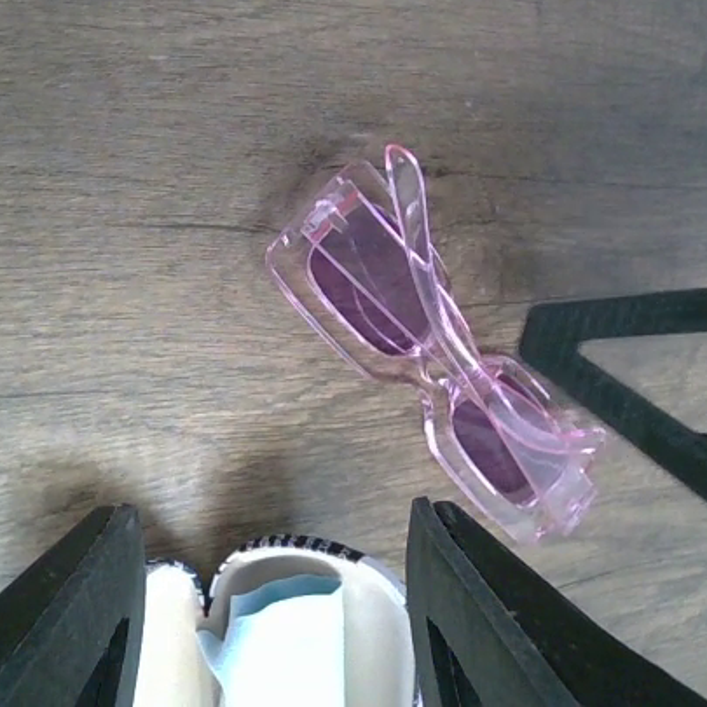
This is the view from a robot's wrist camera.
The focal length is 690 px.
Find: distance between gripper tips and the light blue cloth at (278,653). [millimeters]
105
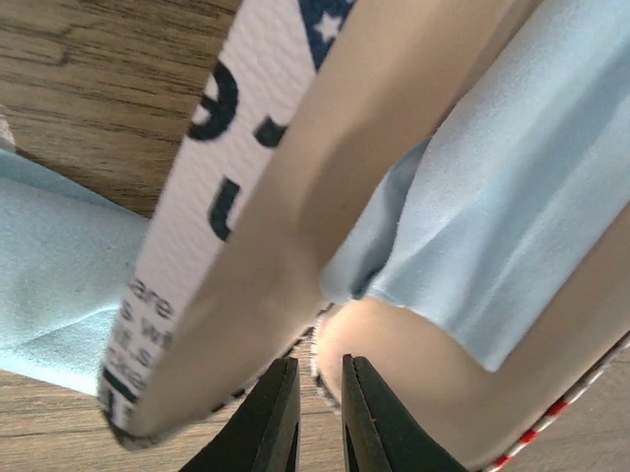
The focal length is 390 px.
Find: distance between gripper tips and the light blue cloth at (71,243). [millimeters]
66
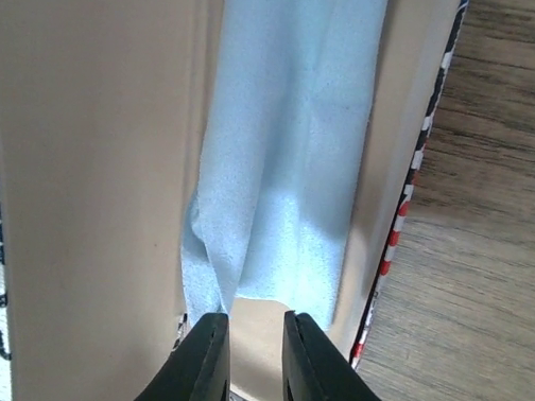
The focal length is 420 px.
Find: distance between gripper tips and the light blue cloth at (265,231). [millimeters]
32
